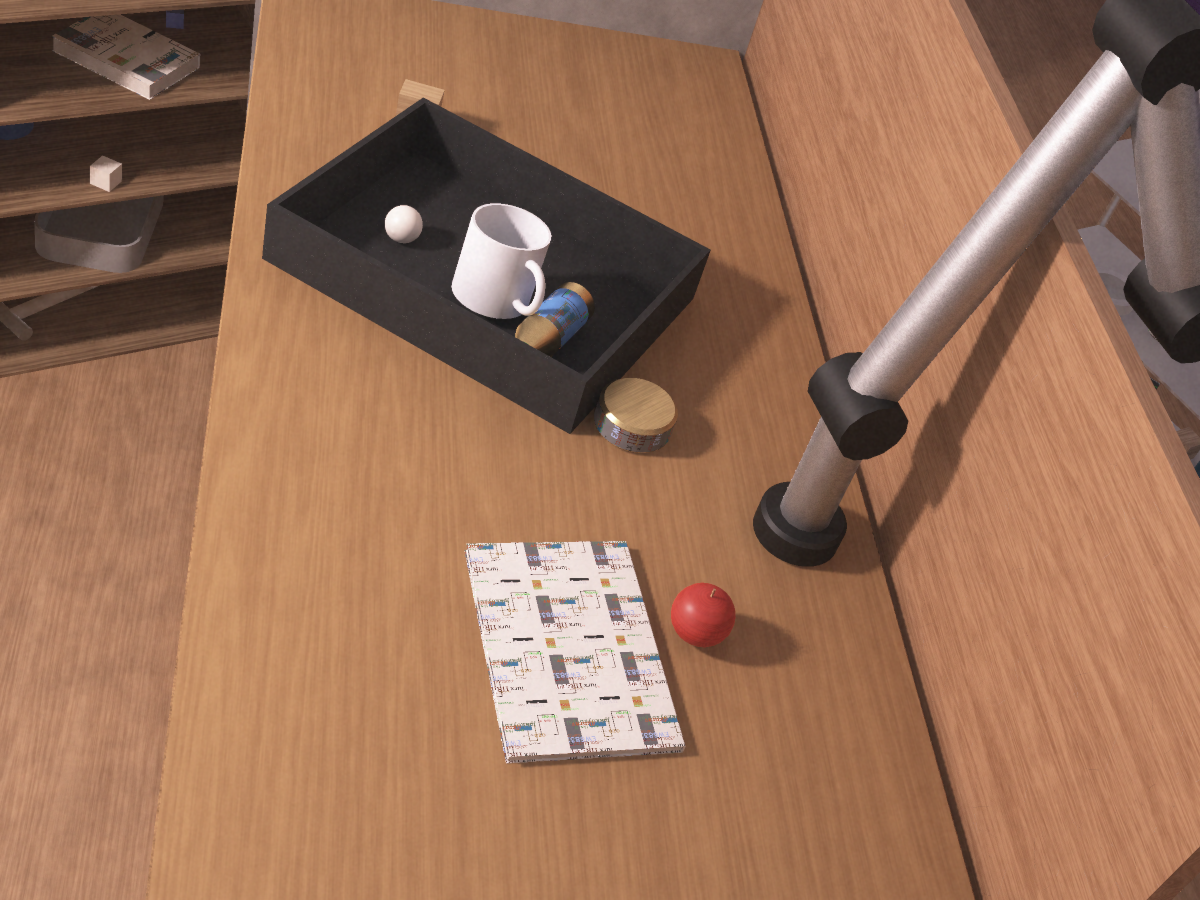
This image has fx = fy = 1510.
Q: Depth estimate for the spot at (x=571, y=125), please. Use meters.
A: roughly 1.99 m
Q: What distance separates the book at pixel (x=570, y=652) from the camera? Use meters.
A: roughly 1.37 m
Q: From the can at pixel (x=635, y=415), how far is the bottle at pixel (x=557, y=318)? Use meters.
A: roughly 0.15 m
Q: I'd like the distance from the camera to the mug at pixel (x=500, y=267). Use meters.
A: roughly 1.61 m
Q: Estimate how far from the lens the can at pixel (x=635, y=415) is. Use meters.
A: roughly 1.57 m
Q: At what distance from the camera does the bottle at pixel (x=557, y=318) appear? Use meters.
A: roughly 1.63 m
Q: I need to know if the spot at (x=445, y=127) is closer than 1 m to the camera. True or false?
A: false
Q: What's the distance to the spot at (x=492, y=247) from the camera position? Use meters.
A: roughly 1.60 m
